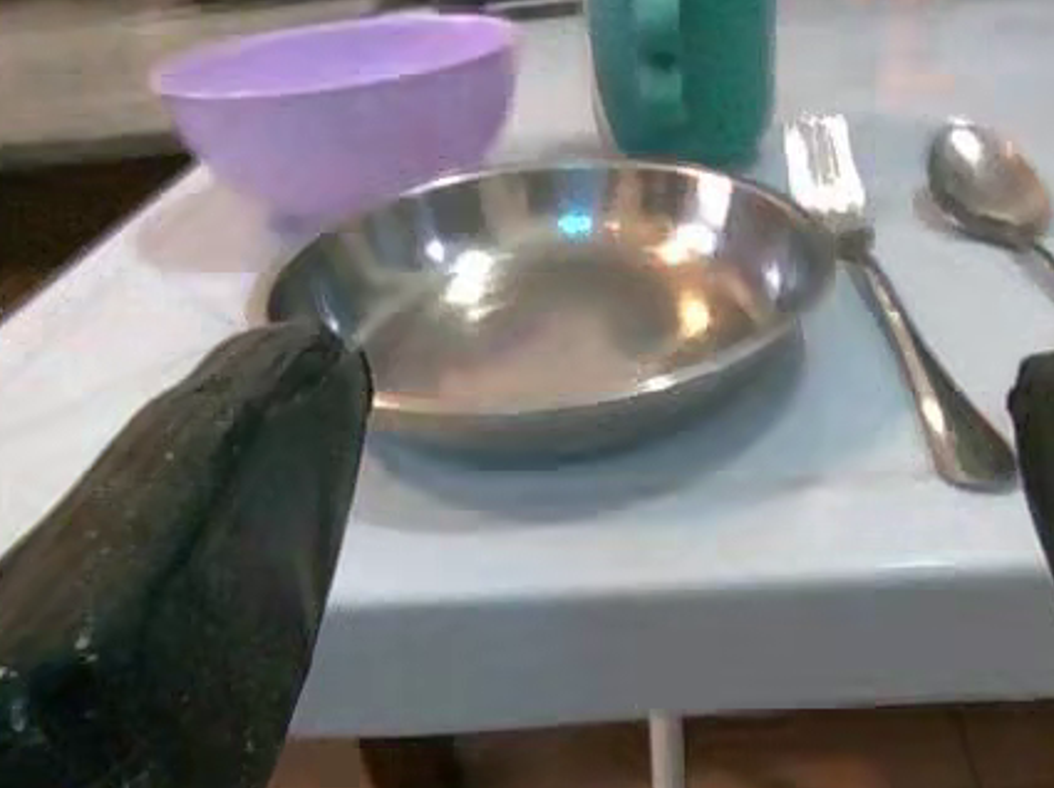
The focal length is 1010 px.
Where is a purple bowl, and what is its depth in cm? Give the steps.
Location: (338, 105)
Edges: (190, 148), (511, 95)
Span in pixels = √((511 − 190)² + (148 − 95)²) = 325 px
True span ≈ 11.9 cm
Distance = focal length × true span / span in pixels = 1010 × 11.9 / 325 = 37.0 cm
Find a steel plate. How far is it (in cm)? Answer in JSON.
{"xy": [549, 301], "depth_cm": 31.8}
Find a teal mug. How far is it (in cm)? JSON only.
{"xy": [685, 35], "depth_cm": 37.0}
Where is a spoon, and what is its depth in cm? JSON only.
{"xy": [995, 206], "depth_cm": 34.2}
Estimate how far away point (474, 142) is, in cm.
38.7
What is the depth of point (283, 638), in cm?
8.0
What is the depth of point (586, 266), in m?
0.333
